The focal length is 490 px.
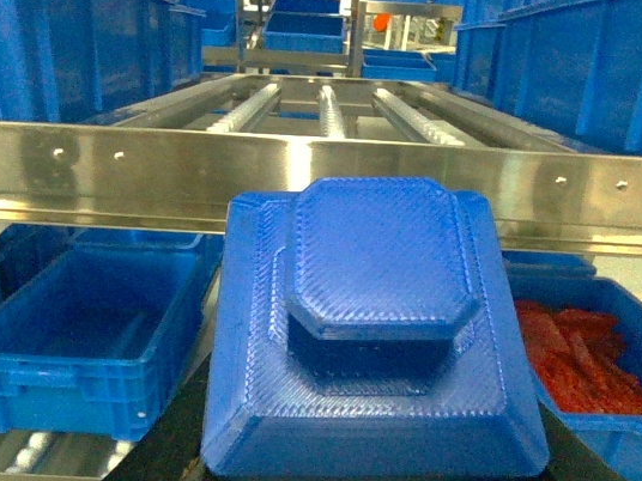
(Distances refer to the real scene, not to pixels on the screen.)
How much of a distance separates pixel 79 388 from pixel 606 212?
755 millimetres

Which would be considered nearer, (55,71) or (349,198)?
(349,198)

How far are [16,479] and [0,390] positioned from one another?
0.455 ft

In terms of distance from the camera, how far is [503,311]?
6.8 centimetres

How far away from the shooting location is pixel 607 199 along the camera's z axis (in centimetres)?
46.6

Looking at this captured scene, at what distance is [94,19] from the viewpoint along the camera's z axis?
0.535 m

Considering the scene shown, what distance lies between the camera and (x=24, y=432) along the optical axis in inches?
31.60

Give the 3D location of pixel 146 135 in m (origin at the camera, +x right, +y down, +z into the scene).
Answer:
(-0.159, -0.096, 0.438)

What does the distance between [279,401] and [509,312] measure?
34 mm

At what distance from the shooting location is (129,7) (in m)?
0.653

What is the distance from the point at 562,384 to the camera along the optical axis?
881 millimetres

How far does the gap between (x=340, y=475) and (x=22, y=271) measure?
1.341m

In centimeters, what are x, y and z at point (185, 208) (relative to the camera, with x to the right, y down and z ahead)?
(-13.3, -3.1, 47.1)

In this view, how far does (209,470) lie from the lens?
2.49 inches

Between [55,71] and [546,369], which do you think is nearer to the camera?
[55,71]

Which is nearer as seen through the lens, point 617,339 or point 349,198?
point 349,198

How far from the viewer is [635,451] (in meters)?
0.739

